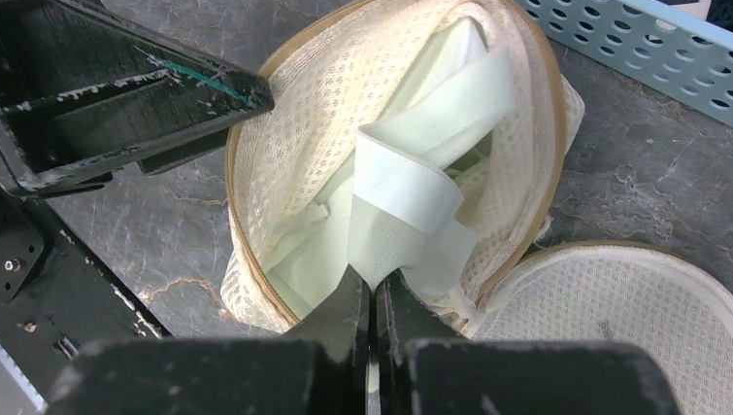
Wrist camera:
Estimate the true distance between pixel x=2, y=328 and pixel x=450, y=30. 43.4 cm
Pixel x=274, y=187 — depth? 17.2 cm
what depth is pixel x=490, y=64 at 13.8 cm
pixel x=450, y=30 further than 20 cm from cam no
